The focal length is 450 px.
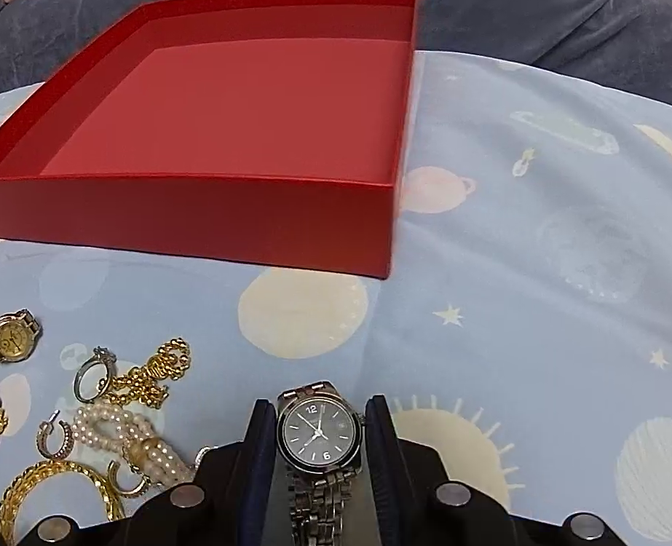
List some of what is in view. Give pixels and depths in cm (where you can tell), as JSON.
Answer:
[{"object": "gold bangle", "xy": [56, 496]}, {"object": "pearl string", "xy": [121, 430]}, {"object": "open red box", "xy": [202, 215], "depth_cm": 17.2}, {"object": "silver watch", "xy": [322, 441], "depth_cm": 11.0}, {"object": "gold watch", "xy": [1, 337], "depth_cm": 16.0}, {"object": "gold chain", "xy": [158, 372]}]

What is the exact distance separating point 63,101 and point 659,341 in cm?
38.2

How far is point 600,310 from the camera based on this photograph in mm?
166

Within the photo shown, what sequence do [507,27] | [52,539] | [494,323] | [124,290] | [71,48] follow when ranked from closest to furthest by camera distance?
1. [52,539]
2. [494,323]
3. [124,290]
4. [507,27]
5. [71,48]

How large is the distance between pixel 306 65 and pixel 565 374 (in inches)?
10.49

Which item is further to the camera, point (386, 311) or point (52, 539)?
point (386, 311)

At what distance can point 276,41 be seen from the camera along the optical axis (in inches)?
13.21

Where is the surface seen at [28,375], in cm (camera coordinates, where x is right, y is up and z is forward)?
(-13.7, -4.4, 16.3)

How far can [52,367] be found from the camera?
165mm

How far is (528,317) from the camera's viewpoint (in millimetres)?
167

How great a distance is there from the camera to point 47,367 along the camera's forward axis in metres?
0.165

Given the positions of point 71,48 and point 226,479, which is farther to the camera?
point 71,48

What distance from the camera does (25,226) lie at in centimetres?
20.2

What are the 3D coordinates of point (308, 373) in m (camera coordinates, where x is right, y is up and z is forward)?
(-0.010, -0.036, 0.160)

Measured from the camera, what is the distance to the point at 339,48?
319 mm

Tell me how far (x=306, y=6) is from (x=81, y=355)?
30.0cm

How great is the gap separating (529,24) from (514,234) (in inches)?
24.51

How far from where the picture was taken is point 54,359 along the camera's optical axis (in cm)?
16.7
